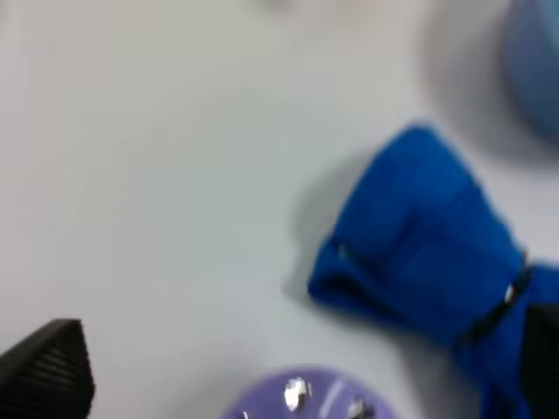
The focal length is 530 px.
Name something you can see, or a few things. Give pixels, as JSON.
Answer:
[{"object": "lilac lid", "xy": [306, 398]}]

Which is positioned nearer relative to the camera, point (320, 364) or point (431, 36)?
point (320, 364)

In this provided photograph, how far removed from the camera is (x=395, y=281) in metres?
0.190

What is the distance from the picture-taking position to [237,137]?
23.8 cm

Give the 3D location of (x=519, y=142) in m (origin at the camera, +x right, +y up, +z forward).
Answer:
(0.106, 0.028, 0.237)

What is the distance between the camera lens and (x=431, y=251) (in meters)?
0.179

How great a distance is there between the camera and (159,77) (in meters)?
0.246

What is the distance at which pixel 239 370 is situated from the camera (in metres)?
0.212

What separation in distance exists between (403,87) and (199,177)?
0.102 m

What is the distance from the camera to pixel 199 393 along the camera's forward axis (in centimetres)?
21.0

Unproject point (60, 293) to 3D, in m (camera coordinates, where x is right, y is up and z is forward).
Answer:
(-0.090, -0.036, 0.222)

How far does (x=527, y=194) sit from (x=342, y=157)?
8.0 centimetres

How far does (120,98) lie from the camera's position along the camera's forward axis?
243 mm

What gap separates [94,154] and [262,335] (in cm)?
10.8

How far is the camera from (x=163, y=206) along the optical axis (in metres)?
0.231

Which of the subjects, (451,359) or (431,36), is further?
(431,36)

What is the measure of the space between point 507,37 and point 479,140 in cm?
5.1
